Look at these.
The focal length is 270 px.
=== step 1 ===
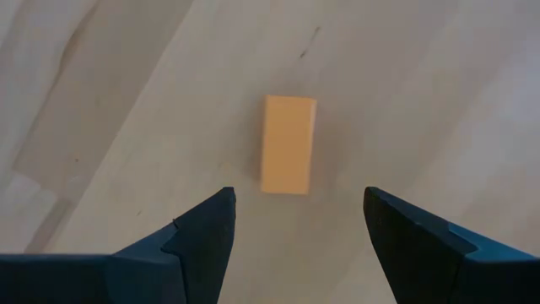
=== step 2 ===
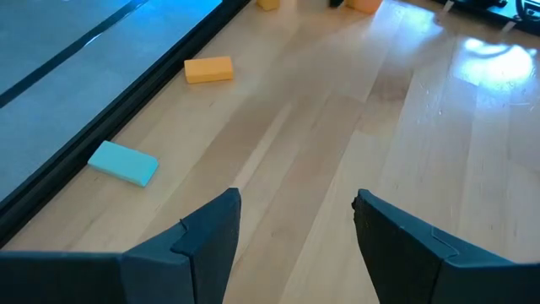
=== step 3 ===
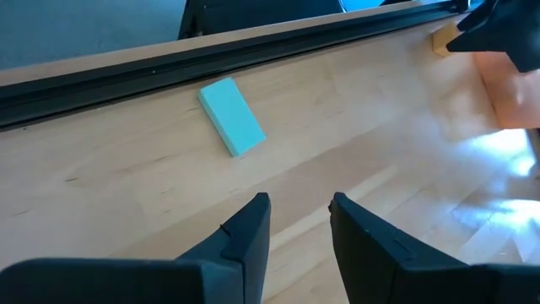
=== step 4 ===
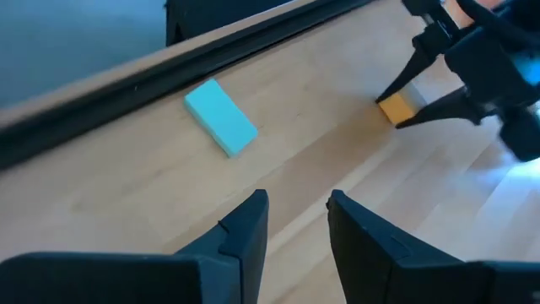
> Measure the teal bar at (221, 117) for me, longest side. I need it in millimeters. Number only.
61
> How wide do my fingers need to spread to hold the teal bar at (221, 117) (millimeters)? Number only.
31
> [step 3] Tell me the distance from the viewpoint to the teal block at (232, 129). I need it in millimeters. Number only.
224
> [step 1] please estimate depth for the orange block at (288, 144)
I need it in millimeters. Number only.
175
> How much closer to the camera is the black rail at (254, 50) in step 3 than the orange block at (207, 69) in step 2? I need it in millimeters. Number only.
118
